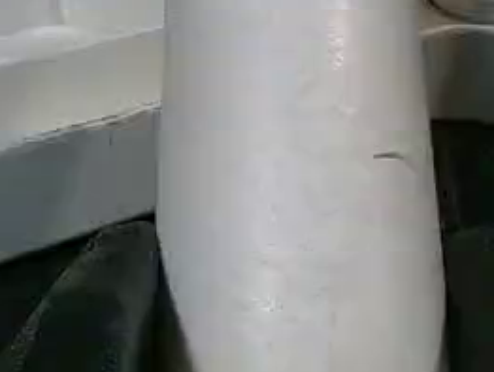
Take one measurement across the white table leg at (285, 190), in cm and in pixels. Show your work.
Physical size ≈ 3.7 cm
Endpoints: (161, 190), (434, 190)
Size in the image = 434 − 161 = 273 px
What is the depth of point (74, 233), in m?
0.267
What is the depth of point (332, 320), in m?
0.088
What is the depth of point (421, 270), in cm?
9.4
